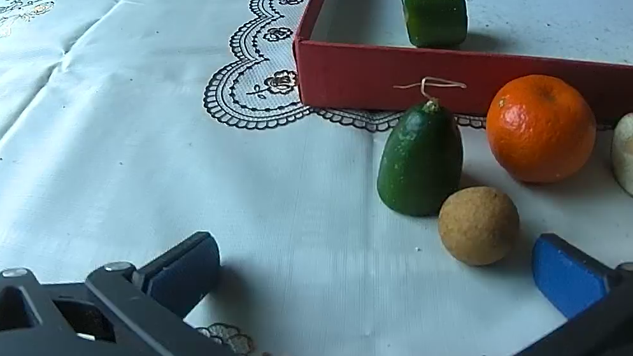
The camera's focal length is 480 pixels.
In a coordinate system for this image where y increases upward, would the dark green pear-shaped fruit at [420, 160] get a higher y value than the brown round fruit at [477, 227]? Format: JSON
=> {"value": "yes"}
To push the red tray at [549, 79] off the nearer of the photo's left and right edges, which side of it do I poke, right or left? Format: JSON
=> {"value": "left"}
